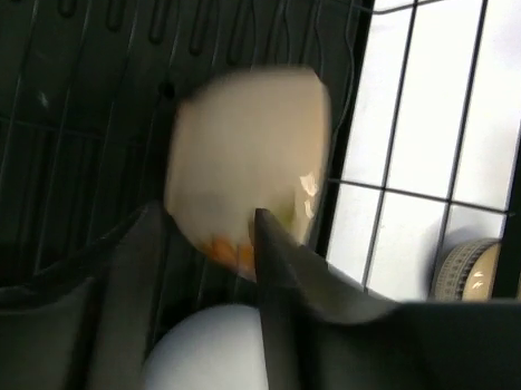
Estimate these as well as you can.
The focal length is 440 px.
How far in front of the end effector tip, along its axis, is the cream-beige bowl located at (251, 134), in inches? approx. 2.5in
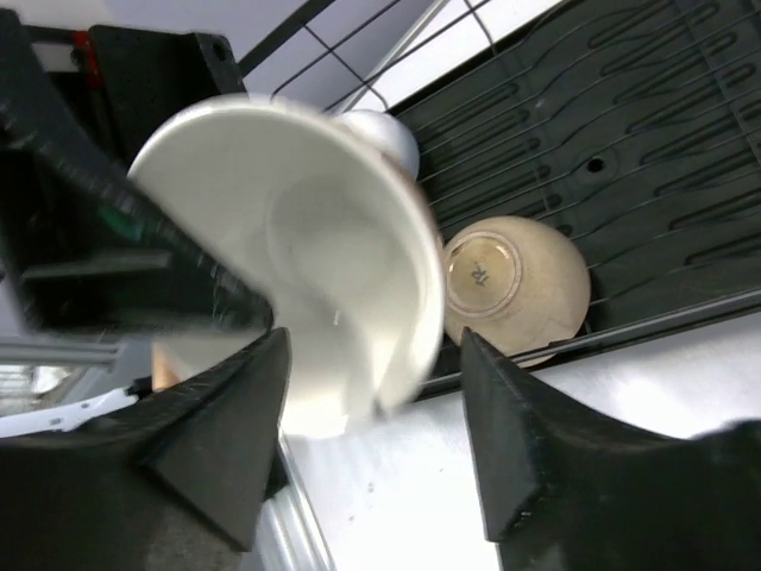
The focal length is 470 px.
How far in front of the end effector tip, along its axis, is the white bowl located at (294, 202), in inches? approx. 1.8in
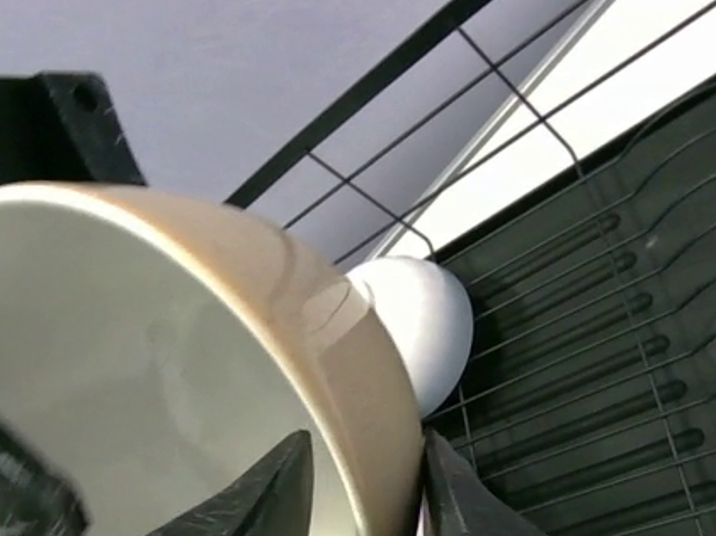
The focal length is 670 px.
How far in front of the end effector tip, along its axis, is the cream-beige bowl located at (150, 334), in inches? approx. 1.4in
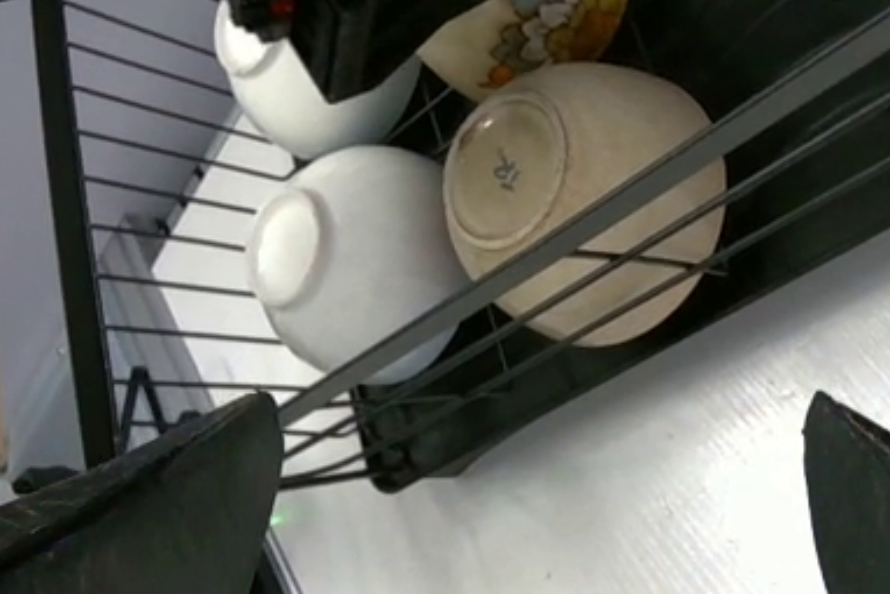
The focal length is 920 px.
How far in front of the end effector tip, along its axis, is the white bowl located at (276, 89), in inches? approx. 11.3in
